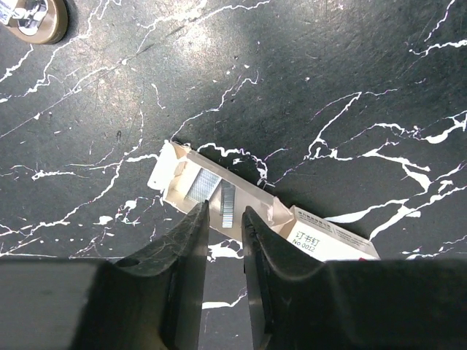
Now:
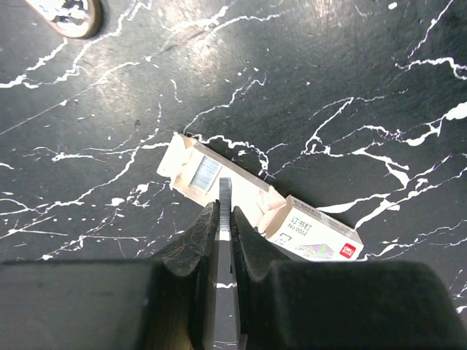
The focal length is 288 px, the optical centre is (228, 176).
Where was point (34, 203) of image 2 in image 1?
[18, 224]
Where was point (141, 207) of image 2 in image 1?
[131, 225]
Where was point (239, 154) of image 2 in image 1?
[234, 162]
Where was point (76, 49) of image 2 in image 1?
[44, 57]
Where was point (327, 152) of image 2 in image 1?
[333, 155]
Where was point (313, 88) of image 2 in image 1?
[313, 84]
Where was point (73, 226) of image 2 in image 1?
[61, 247]
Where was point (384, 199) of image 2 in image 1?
[402, 205]
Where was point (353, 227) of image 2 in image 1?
[367, 238]
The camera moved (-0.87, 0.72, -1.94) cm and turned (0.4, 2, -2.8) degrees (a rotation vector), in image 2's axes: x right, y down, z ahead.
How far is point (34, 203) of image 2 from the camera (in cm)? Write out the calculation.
Match in image 1: (18, 224)
Lens distortion: small
Corrected for the turn = (18, 224) rotated by (-0.4, -2, 2.8) degrees = (0, 217)
Shift in x = 0 - 34 = -34 px
Pixels from centre = 0 - 228 = -228 px
Depth = (focal length * move right - pixels from centre * move ahead) / shift = (288 * (-0.87) - (-228) * (-1.94)) / (-34) = (-250.56 - 442.32) / (-34) = -692.88 / (-34) = 20.4 cm
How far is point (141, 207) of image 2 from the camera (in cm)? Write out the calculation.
Match in image 1: (131, 225)
Lens distortion: small
Corrected for the turn = (131, 225) rotated by (-0.4, -2, 2.8) degrees = (117, 223)
Shift in x = 117 - 141 = -24 px
Pixels from centre = 117 - 228 = -111 px
Depth = (focal length * move right - pixels from centre * move ahead) / shift = (288 * (-0.87) - (-111) * (-1.94)) / (-24) = (-250.56 - 215.34) / (-24) = -465.9 / (-24) = 19.4 cm
